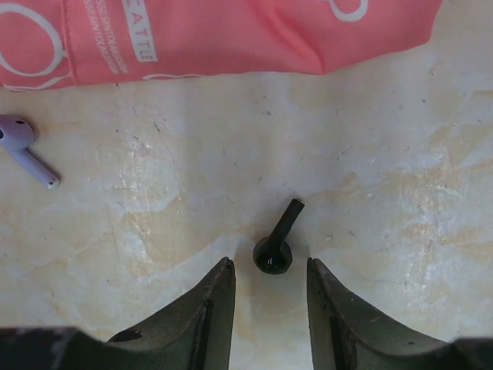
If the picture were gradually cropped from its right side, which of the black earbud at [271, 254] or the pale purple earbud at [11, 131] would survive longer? The pale purple earbud
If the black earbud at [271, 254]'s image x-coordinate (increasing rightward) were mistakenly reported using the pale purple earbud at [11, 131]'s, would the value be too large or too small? Too small
